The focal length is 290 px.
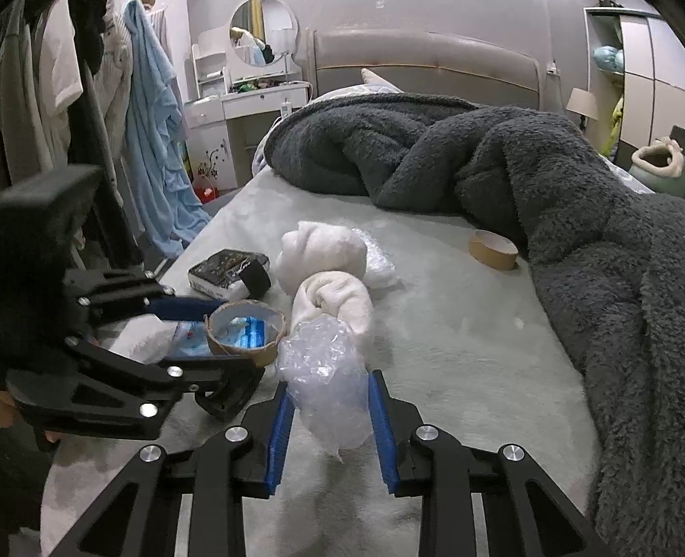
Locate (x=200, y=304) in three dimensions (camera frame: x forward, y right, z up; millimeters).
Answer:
(180, -95, -17)

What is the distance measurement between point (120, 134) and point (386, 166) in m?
1.060

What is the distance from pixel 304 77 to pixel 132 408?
1.846 m

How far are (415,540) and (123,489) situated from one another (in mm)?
126

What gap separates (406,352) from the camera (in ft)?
0.631

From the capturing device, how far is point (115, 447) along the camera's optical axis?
12.3cm

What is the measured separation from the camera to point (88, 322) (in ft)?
0.394

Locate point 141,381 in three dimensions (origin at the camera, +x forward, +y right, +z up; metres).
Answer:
(0.105, -0.093, -0.046)

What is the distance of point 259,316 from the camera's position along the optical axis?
0.644ft

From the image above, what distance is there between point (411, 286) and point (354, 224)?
0.134 m

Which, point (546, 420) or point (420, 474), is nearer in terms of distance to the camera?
point (420, 474)

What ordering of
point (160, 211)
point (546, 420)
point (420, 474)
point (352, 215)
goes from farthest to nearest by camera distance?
point (160, 211) → point (352, 215) → point (546, 420) → point (420, 474)

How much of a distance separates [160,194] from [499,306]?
4.047 feet

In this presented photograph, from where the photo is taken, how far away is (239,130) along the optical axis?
1.555 m

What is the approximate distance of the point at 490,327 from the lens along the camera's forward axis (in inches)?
8.19

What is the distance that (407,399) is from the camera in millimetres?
161

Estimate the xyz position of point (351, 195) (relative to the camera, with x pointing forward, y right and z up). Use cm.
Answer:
(44.3, 1.5, 12.9)

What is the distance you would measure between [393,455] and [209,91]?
6.868 ft

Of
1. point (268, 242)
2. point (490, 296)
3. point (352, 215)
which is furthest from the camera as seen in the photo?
point (352, 215)

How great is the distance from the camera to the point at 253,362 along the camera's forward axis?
15.4 centimetres

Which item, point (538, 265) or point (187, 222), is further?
point (187, 222)

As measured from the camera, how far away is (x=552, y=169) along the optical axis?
0.667 ft

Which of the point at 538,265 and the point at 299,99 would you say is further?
the point at 299,99
